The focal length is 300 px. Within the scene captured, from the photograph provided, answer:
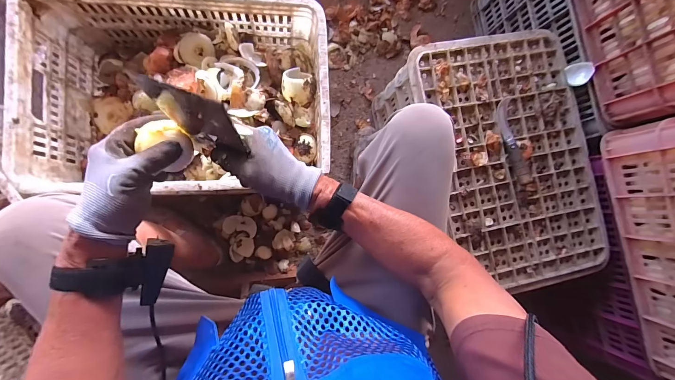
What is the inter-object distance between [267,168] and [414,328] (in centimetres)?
28.9

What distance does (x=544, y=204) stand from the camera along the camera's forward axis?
0.636 meters

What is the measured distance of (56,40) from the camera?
22.43 inches

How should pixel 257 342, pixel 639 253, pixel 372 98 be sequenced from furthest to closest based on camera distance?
1. pixel 372 98
2. pixel 639 253
3. pixel 257 342

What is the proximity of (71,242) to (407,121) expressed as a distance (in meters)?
0.385

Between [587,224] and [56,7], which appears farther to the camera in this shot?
[587,224]

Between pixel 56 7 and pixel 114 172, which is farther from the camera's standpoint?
pixel 56 7

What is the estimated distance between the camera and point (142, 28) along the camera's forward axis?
62.0 cm

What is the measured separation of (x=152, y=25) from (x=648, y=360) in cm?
122.2

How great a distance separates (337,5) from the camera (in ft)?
2.840

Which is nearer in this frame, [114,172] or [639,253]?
[114,172]

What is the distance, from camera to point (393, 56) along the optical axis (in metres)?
0.889

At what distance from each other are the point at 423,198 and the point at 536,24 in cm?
65.8

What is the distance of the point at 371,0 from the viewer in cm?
89.3

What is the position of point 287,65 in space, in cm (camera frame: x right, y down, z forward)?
(-10.2, -25.5, 61.8)

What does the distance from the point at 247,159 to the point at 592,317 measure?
2.949ft

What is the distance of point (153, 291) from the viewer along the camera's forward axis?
0.341 m

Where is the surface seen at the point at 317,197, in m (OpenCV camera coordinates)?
(-0.023, 0.009, 0.353)

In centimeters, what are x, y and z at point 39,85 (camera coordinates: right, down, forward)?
(-52.8, -18.6, 52.7)

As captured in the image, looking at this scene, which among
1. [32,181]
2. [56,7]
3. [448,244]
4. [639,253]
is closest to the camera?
[448,244]

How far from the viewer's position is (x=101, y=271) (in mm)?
286

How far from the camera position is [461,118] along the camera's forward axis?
618mm

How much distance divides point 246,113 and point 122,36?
1.139 ft
